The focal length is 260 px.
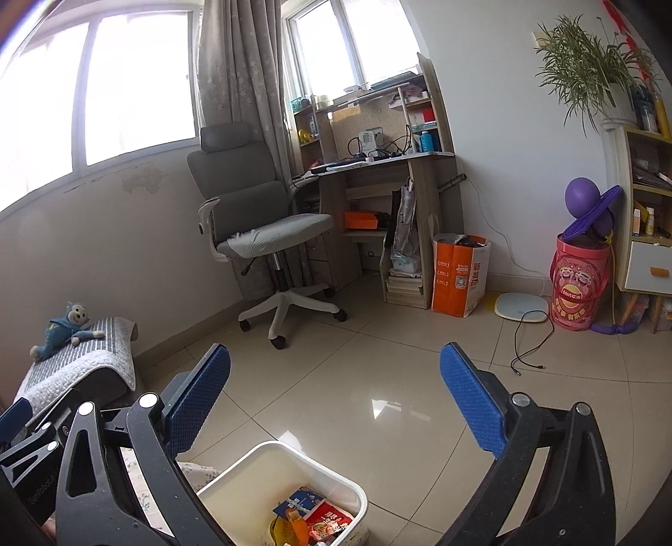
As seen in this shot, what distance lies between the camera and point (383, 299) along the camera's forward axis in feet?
4.480

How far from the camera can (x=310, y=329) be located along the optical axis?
1.222 metres

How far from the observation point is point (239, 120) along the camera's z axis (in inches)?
49.67

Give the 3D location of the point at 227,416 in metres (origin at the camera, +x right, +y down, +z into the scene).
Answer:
(-0.382, 0.495, 0.750)

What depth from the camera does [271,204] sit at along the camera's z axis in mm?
1320

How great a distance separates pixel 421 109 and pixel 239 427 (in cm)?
159.2

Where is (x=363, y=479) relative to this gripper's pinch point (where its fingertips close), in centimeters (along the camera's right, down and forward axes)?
(6.4, 46.7, 36.0)

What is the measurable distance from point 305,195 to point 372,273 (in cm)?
67.8

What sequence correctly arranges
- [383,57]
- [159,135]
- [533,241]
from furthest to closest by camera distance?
[383,57], [159,135], [533,241]

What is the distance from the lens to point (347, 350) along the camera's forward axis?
101.3 cm

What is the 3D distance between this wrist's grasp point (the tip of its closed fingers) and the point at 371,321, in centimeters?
108.4

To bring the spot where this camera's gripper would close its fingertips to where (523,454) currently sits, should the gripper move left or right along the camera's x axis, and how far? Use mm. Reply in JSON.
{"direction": "right", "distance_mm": 47}

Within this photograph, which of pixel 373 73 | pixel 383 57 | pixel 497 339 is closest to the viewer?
pixel 497 339

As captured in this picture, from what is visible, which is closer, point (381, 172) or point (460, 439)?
point (460, 439)

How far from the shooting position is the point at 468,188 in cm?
108.0

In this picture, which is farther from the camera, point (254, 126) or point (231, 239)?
point (254, 126)

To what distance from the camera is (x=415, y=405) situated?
685 mm

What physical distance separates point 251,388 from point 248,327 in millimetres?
488

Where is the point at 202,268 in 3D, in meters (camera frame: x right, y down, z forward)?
(-0.745, -0.034, 1.308)

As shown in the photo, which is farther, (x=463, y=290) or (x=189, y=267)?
(x=189, y=267)

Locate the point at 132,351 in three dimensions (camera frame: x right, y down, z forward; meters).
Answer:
(-1.071, 0.405, 1.005)

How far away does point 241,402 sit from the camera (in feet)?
2.666

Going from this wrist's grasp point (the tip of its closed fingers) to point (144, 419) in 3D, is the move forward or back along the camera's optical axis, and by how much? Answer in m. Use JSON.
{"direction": "back", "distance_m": 0.077}

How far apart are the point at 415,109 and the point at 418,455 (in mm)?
1443

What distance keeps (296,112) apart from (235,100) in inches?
19.29

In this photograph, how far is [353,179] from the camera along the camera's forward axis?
1533mm

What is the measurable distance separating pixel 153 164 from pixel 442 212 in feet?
5.037
